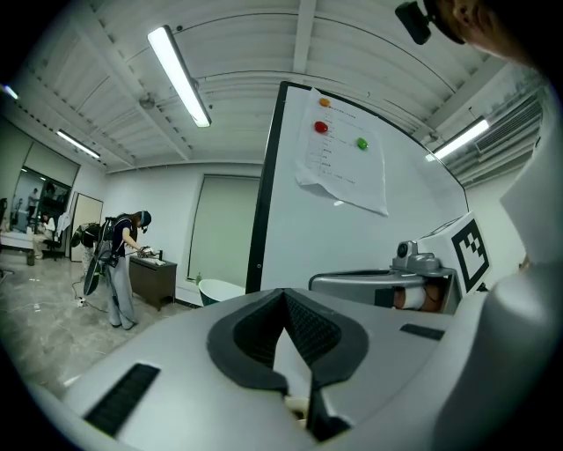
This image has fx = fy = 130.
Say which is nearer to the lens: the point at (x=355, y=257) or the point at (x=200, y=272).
Between the point at (x=355, y=257) and the point at (x=200, y=272), the one more in the foreground is the point at (x=355, y=257).

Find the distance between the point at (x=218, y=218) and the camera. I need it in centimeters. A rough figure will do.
The camera sees the point at (x=218, y=218) at a depth of 224 centimeters.

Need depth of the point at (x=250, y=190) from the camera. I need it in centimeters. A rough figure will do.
The camera sees the point at (x=250, y=190) at a depth of 236 centimeters.

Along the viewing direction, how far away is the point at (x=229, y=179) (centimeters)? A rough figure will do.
From the look of it, the point at (x=229, y=179) is 237 centimeters from the camera.

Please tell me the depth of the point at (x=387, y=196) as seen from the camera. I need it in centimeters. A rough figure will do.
The estimated depth of the point at (x=387, y=196) from the camera is 24 centimeters.

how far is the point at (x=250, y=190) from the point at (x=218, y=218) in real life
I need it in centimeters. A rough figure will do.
The 3D distance between the point at (x=218, y=218) and the point at (x=250, y=190) comes to 76 centimeters.

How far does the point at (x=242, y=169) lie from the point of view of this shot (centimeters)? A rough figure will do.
The point at (x=242, y=169) lies at roughly 236 centimeters from the camera.

